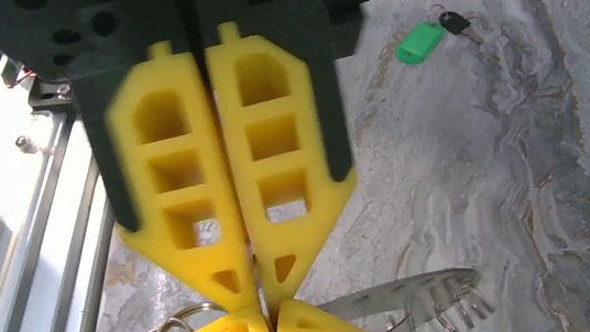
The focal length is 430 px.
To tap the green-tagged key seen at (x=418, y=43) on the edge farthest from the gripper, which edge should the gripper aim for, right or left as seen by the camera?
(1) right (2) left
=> 1
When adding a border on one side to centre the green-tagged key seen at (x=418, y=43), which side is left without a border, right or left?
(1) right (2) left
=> 2
